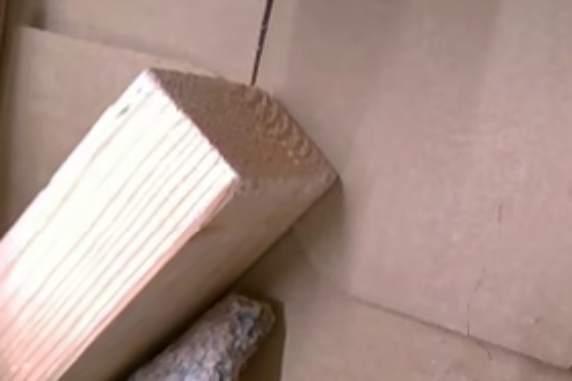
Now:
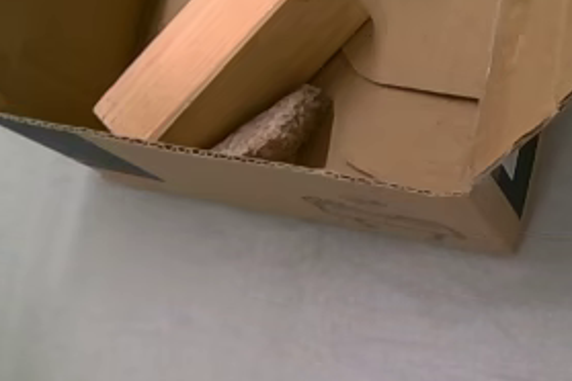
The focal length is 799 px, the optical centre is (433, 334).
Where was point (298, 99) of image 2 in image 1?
[222, 343]
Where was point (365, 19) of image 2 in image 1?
[330, 185]
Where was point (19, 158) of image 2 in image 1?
out of view
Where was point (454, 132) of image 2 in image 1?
out of view
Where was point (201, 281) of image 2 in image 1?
out of view
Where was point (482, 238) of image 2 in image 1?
out of view
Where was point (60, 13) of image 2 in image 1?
out of view
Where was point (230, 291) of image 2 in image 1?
out of view
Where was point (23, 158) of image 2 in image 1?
out of view
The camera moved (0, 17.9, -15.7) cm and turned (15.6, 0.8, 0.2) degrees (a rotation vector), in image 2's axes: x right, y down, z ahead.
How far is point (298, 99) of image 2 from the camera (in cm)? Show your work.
In image 1: (222, 343)
Lens distortion: small
With the camera's turn undone = (222, 343) rotated by (-15.6, -0.8, -0.2) degrees = (201, 568)
Parallax in y = 568 - 99 = 469 px
Pixels from centre = 568 - 334 = 234 px
Depth = (focal length · move down - pixels from centre · move ahead) / parallax = (799 · 17.9 - 234 · (-15.7)) / 469 = (14302.1 - (-3673.8)) / 469 = 17975.9 / 469 = 38.3 cm
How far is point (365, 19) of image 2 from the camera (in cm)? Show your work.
In image 1: (330, 185)
Lens distortion: small
With the camera's turn undone = (330, 185) rotated by (-15.6, -0.8, -0.2) degrees = (320, 405)
Parallax in y = 405 - 19 = 386 px
Pixels from centre = 405 - 334 = 71 px
Depth = (focal length · move down - pixels from centre · move ahead) / parallax = (799 · 17.9 - 71 · (-15.7)) / 386 = (14302.1 - (-1114.7)) / 386 = 15416.8 / 386 = 39.9 cm
